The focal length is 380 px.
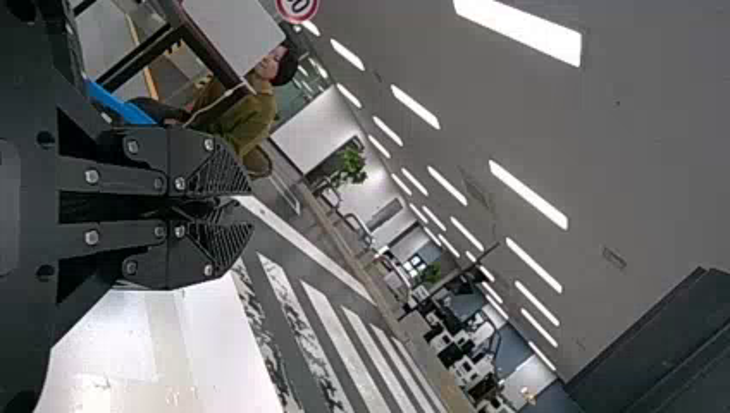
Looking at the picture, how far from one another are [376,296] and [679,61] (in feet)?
19.987

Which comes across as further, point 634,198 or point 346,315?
point 346,315

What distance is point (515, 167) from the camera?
174.76 inches

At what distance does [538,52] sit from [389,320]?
17.271 ft

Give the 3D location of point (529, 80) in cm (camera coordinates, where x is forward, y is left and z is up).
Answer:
(310.0, -132.1, 104.2)

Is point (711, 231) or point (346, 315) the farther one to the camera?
point (346, 315)

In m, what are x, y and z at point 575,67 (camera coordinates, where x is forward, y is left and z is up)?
(2.552, -1.410, 0.943)

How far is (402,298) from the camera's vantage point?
25.210 feet

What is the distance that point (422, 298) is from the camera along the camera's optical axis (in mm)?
7792

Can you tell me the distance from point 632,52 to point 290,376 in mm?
2783

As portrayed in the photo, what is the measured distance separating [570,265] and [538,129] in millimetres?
2497

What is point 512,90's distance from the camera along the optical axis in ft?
11.201

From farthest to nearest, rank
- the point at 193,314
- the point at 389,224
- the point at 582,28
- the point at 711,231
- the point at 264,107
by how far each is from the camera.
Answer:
the point at 389,224
the point at 711,231
the point at 582,28
the point at 264,107
the point at 193,314

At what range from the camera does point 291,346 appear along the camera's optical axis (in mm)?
2634

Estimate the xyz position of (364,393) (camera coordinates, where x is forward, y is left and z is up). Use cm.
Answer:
(320.9, 5.8, -162.7)

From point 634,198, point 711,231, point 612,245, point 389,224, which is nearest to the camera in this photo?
point 711,231

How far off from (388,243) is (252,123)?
19.658 feet

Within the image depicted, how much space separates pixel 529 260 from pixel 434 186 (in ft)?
7.542

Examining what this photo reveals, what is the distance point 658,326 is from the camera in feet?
4.389

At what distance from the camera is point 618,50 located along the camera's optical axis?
217.1cm

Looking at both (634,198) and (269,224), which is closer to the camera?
(634,198)

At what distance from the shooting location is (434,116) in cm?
550.2

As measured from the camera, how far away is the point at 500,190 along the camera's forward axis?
534.6cm
